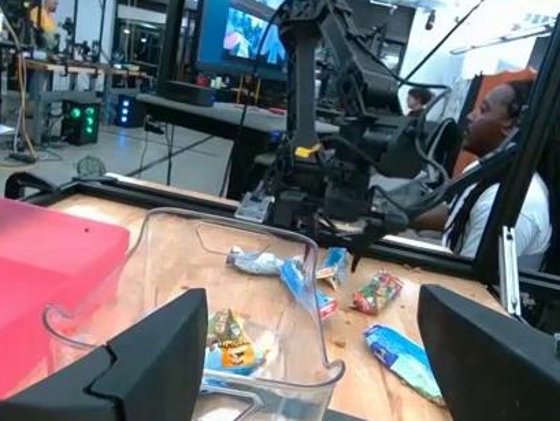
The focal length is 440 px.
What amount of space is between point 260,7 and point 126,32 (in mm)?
4193

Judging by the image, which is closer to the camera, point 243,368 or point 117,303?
point 243,368

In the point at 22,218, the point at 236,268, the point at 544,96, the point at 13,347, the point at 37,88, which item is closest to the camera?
the point at 13,347

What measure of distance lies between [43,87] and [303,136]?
4.194 meters

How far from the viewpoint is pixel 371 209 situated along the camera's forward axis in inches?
24.53

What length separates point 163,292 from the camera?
503mm

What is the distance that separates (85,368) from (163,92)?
129.7 centimetres

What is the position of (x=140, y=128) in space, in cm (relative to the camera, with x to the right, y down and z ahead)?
(-169.2, -99.3, 535.1)

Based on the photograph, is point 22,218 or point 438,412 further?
point 22,218

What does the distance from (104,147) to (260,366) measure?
4.329 m

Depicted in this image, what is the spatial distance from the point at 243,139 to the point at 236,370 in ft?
2.740

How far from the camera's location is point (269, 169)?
775 millimetres

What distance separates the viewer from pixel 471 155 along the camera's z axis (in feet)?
4.705

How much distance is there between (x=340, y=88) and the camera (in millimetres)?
605

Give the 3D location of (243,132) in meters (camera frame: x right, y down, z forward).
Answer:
(-0.094, -0.197, 1.127)

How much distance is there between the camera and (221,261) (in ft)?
1.900

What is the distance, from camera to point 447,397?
0.301 ft

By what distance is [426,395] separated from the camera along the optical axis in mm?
409

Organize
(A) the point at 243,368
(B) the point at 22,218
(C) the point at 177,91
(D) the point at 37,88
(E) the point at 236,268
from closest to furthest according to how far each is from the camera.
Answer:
(A) the point at 243,368 → (B) the point at 22,218 → (E) the point at 236,268 → (C) the point at 177,91 → (D) the point at 37,88

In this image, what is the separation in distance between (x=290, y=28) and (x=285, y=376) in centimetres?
57.1

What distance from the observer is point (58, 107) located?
4455 millimetres

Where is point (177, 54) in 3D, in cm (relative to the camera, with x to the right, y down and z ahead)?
(-29.1, -44.2, 125.9)

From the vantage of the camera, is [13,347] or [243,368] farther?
[243,368]
